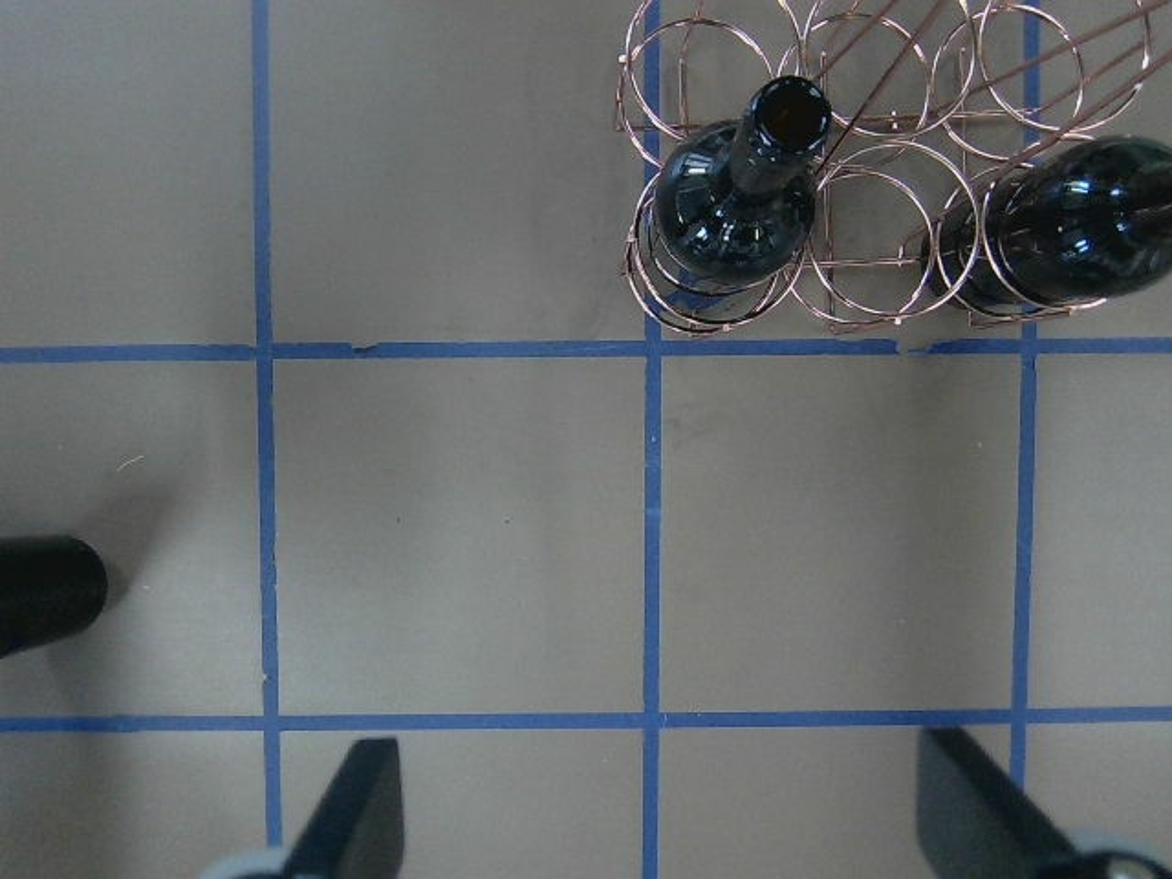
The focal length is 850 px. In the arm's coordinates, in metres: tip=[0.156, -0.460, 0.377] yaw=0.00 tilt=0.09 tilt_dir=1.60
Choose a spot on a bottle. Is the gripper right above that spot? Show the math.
Bottle: pixel (735, 191)
Going straight down, the gripper lands at: (613, 531)
Error right in the picture ≈ 0.048 m
Error up in the picture ≈ 0.158 m
Picture right, in the arm's axes = (cos(yaw), sin(yaw)) = (cos(0.00), sin(0.00)) = (1.000, 0.000)
Picture up, in the arm's axes = (-sin(yaw), cos(yaw)) = (0.000, 1.000)
Move = error right · picture right + error up · picture up = 0.048 · (1.000, 0.000) + 0.158 · (0.000, 1.000) = (0.048, 0.158) m
Target = tip + move = (0.156, -0.460) + (0.048, 0.158) = (0.204, -0.302) m
Length of the move = √(0.048² + 0.158²) = 0.165 m
Lined up (within 0.02 m)? 0.165 ≥ 0.02, so no
